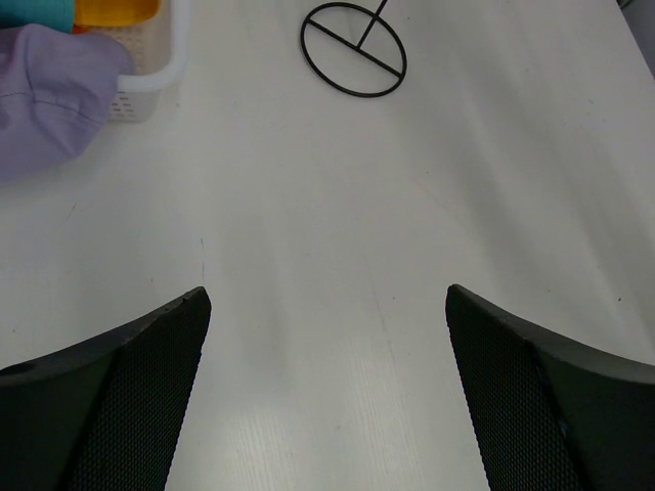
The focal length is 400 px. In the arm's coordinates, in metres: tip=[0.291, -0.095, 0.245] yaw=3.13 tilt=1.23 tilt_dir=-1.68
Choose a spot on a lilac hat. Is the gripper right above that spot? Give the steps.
Lilac hat: at (57, 76)
Spot straight below the gripper: (259, 350)
Error right in the picture ≈ -0.160 m
Error up in the picture ≈ 0.170 m
Picture right, in the arm's axes = (cos(yaw), sin(yaw)) = (cos(3.13), sin(3.13)) = (-1.000, 0.012)
Picture up, in the arm's axes = (-sin(yaw), cos(yaw)) = (-0.012, -1.000)
Move = error right · picture right + error up · picture up = -0.160 · (-1.000, 0.012) + 0.170 · (-0.012, -1.000) = (0.158, -0.172) m
Target = tip + move = (0.291, -0.095) + (0.158, -0.172) = (0.449, -0.267) m
Distance to move = √(0.158² + (-0.172)²) = 0.234 m
Lined up (within 0.02 m)? 0.234 ≥ 0.02, so no
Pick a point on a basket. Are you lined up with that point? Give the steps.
Basket: at (156, 35)
Spot straight below the gripper: (259, 350)
Error right in the picture ≈ -0.128 m
Error up in the picture ≈ 0.312 m
Picture right, in the arm's axes = (cos(yaw), sin(yaw)) = (cos(3.13), sin(3.13)) = (-1.000, 0.012)
Picture up, in the arm's axes = (-sin(yaw), cos(yaw)) = (-0.012, -1.000)
Move = error right · picture right + error up · picture up = -0.128 · (-1.000, 0.012) + 0.312 · (-0.012, -1.000) = (0.124, -0.314) m
Target = tip + move = (0.291, -0.095) + (0.124, -0.314) = (0.415, -0.409) m
Distance to move = √(0.124² + (-0.314)²) = 0.338 m
Lined up (within 0.02 m)? 0.338 ≥ 0.02, so no
